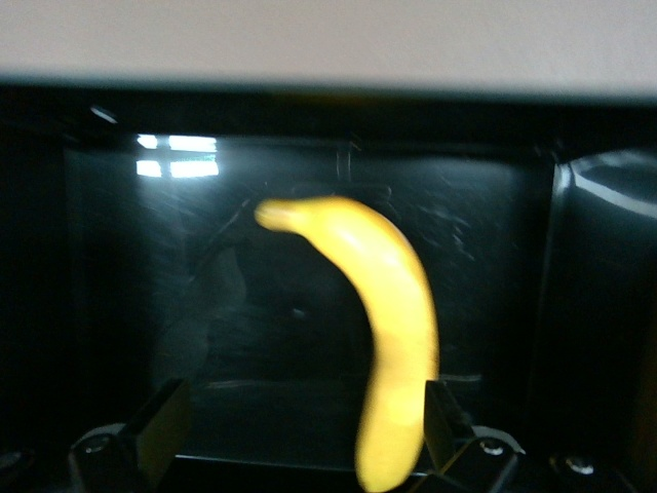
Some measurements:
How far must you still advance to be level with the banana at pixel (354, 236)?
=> 5.4 centimetres
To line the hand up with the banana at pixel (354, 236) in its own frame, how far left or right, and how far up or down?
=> Right: 2.2 centimetres / up: 6.5 centimetres
